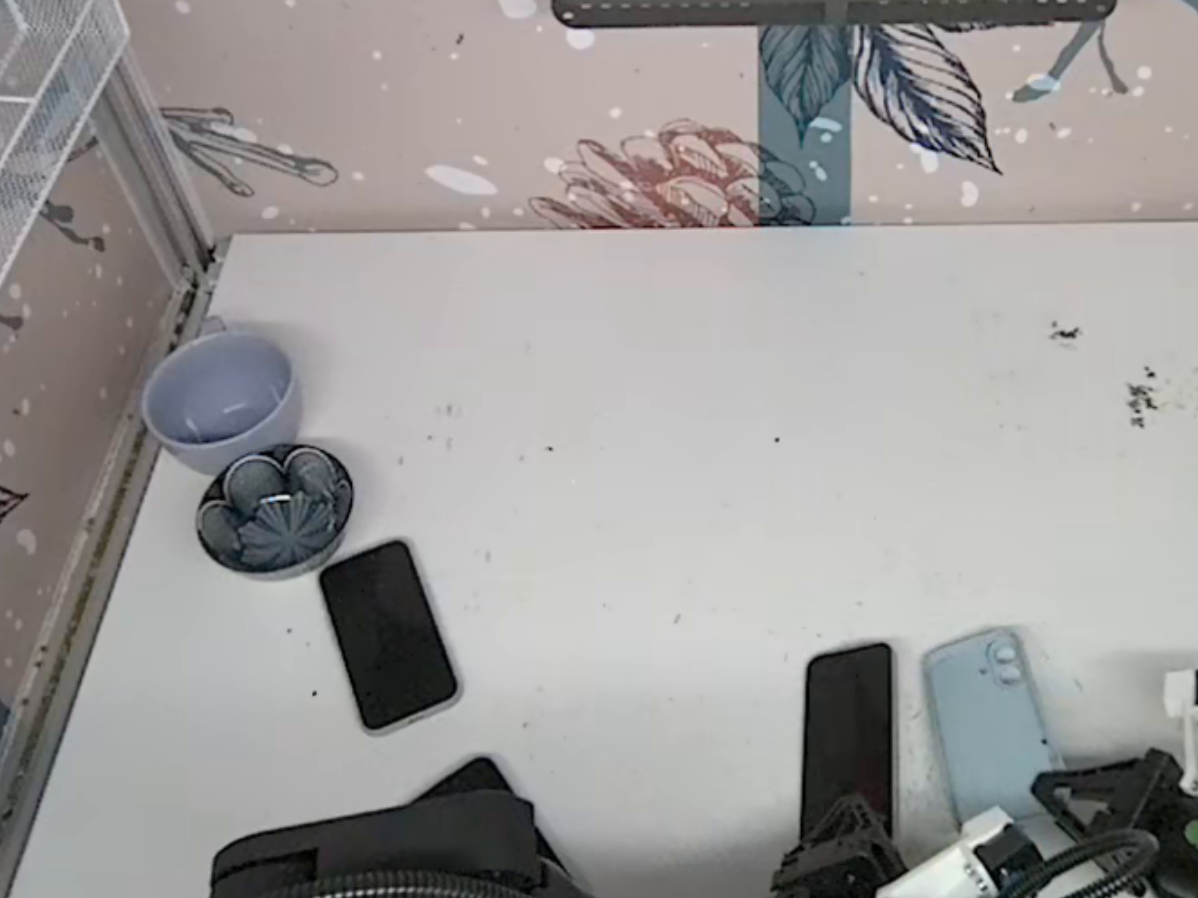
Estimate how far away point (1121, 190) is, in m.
1.267
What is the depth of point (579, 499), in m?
1.062
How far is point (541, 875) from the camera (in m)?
0.486
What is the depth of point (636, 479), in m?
1.064
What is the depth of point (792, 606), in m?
0.998
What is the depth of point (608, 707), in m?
0.942
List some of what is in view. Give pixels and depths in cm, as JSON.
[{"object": "black phone", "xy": [400, 665], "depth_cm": 95.8}]
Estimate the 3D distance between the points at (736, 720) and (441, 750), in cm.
20.8
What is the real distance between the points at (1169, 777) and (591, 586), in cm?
44.2
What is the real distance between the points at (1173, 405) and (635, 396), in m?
0.462
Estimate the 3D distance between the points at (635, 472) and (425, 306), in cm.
29.2
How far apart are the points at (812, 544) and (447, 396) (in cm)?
34.6
